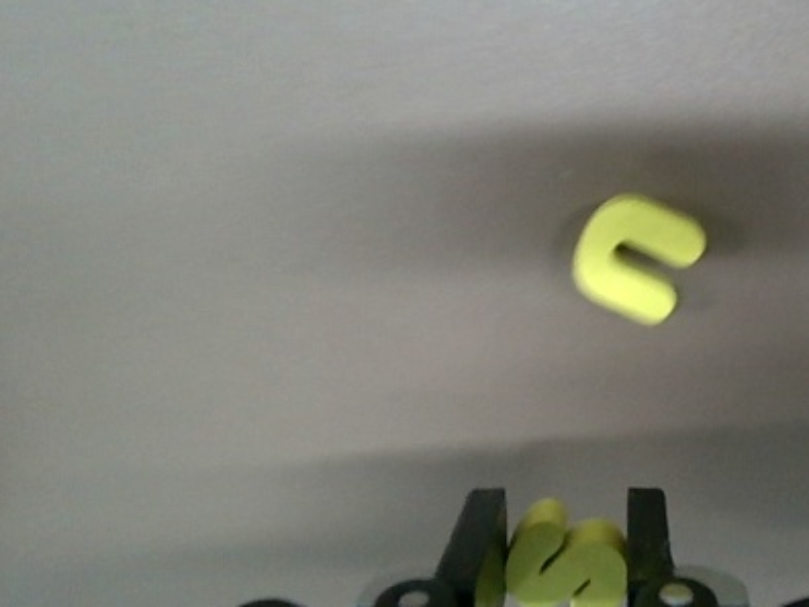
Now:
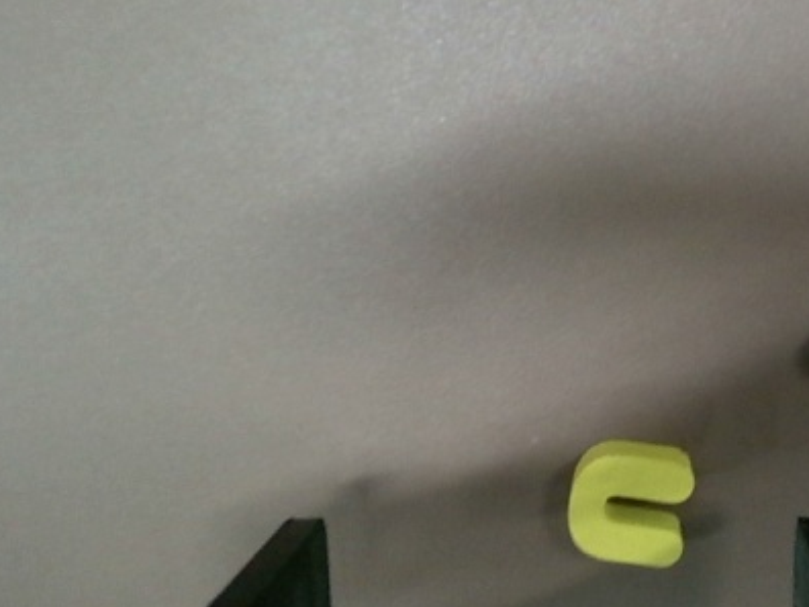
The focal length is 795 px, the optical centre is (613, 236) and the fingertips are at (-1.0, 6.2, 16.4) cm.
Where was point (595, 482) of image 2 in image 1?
[610, 226]
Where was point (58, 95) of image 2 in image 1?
out of view
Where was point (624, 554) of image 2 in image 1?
[618, 298]
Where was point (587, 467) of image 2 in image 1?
[606, 211]
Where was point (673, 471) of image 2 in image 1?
[685, 236]
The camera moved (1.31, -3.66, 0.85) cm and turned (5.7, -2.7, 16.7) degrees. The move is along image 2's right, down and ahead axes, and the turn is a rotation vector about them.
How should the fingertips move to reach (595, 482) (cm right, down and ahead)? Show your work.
In image 1: (610, 226)
Lens distortion: small
Without the rotation = (610, 226) rotated by (-5.7, 2.7, -16.7) degrees = (656, 300)
Shift in y = 300 − 482 = -182 px
Pixels from centre = 300 − 236 = 64 px
Depth = (focal length × move down − pixels from centre × move ahead) ÷ shift = (795 × (-3.66) − 64 × 0.85) ÷ (-182) = (-2909.7 − 54.4) ÷ (-182) = -2964.1 ÷ (-182) = 16.3 cm
Right of the camera = (x − centre x) × depth ÷ focal length = (595 − 613) × 16.3 ÷ 795 = -0.4 cm
Down from the camera = (y − centre y) × depth ÷ focal length = (482 − 236) × 16.3 ÷ 795 = 5.0 cm
From the fingertips = (right, down, depth) − fingertips = (-0.4, 5.0, 16.3) − (-1.0, 6.2, 16.4) = (0.6, -1.2, -0.1) cm
Between the fingers? maybe
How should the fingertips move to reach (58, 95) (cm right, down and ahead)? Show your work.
In image 1: out of view, so can't triangulate
Depth ≈ 15.3 cm
Right of the camera = (x − centre x) × depth ÷ focal length = (58 − 613) × 15.3 ÷ 795 = -10.7 cm
Down from the camera = (y − centre y) × depth ÷ focal length = (95 − 236) × 15.3 ÷ 795 = -2.7 cm
From the fingertips = (right, down, depth) − fingertips = (-10.7, -2.7, 15.3) − (-1.0, 6.2, 16.4) = (-9.7, -8.9, -1.1) cm
Between the fingers? no
